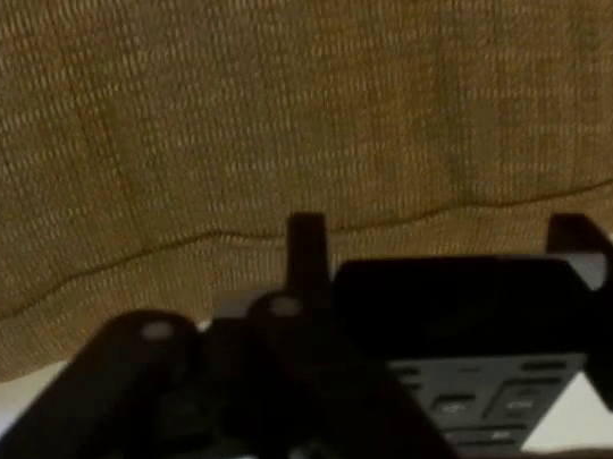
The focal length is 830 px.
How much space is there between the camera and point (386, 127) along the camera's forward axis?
1.465ft

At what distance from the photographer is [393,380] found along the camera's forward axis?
0.331ft

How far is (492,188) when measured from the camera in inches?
18.96

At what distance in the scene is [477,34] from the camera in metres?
0.431

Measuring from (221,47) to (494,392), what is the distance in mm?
298

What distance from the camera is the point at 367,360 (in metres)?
0.105

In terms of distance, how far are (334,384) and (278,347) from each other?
0.016 meters

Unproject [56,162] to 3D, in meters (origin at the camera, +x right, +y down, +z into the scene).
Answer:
(-0.129, -0.035, 0.422)

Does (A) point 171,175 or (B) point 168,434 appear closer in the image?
(B) point 168,434

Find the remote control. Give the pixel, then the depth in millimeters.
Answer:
(475, 402), 149 millimeters

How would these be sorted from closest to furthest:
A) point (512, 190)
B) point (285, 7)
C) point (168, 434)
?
point (168, 434), point (285, 7), point (512, 190)

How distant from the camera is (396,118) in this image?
44.6cm

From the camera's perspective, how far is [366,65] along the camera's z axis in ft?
1.398

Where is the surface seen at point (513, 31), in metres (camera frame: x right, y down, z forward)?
(0.108, -0.104, 0.433)

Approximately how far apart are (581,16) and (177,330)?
384 millimetres

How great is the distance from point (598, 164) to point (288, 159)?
17.7 cm

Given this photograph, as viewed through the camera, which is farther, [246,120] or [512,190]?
[512,190]

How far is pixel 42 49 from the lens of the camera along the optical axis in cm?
40.4
